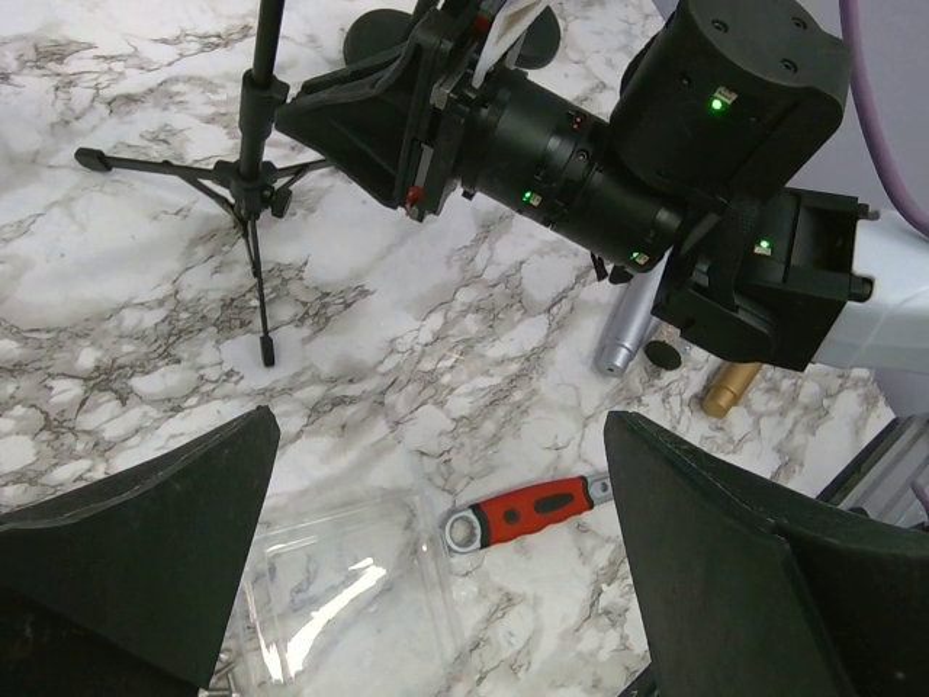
On the image's horizontal axis, does the tripod stand seen at (250,177) fall left or right of the red-handled wrench seen at (508,516)?
Answer:
Left.
Is the gripper's fingertip position short of the tripod stand seen at (250,177) after moving 4 inches forward? Answer yes or no.
Answer:
Yes.
In the direction the gripper is pointing, would moving 2 inches take the fingertips beyond the red-handled wrench seen at (508,516)? Answer yes or no.
Answer:
No.
Which vertical direction in the frame gets the tripod stand seen at (250,177) over to the red-handled wrench seen at (508,516)?
Answer:
Down.
